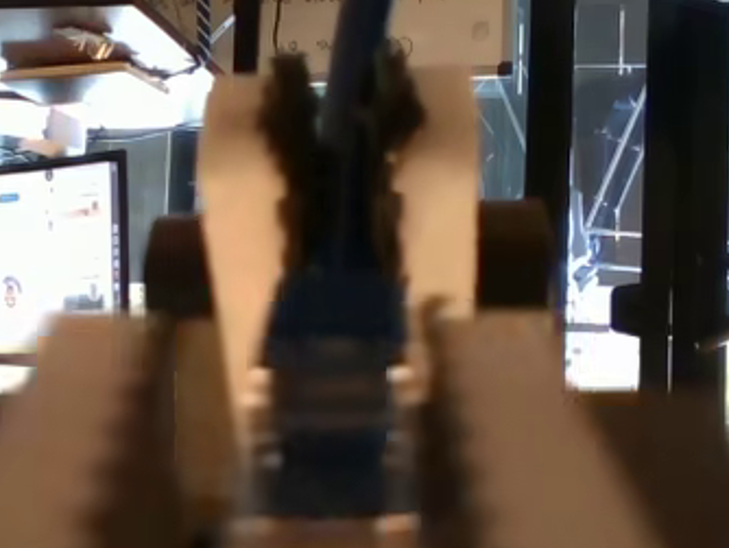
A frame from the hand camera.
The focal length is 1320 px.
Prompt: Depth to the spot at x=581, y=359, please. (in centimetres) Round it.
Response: 290 centimetres, roughly.

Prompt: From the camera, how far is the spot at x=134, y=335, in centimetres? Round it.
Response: Depth: 11 centimetres.

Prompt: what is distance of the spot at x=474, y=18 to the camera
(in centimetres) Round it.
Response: 236 centimetres from the camera.

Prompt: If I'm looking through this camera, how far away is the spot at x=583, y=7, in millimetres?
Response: 2976 millimetres, roughly.

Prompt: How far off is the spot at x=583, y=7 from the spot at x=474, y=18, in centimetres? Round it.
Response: Looks like 69 centimetres.

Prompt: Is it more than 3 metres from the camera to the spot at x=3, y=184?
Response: No.

